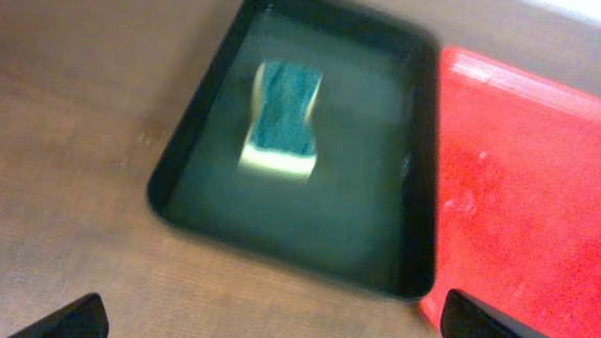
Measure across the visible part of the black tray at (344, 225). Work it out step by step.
Real span ≈ 18.8 cm
Opposite edges: (196, 93), (435, 171)
Span in the image = √((435 − 196)² + (171 − 93)²) = 251 px
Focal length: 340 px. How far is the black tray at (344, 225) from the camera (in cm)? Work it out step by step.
Distance from the camera = focal length × real span ÷ span in the image = 340 × 18.8 ÷ 251 = 25.5 cm
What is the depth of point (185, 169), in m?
0.25
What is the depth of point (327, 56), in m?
0.34
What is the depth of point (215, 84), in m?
0.27
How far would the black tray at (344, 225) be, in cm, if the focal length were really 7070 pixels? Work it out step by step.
Distance from the camera = focal length × real span ÷ span in the image = 7070 × 18.8 ÷ 251 = 529.5 cm
